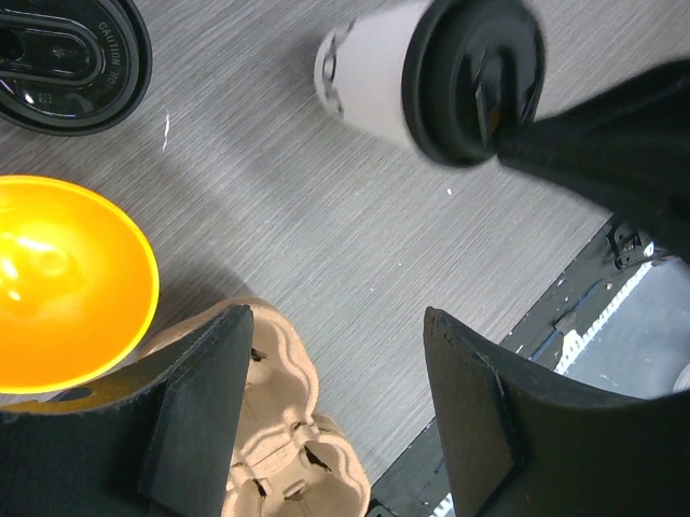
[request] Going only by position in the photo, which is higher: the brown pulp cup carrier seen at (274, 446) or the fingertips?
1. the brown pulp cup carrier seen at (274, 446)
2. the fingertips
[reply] 2
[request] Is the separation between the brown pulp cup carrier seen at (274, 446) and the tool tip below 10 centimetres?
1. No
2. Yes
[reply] 1
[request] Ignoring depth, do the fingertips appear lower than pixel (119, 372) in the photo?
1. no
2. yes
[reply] 1
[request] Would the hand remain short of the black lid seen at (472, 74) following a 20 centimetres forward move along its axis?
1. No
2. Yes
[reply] 1
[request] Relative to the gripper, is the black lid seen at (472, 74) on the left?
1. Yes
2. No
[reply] 2
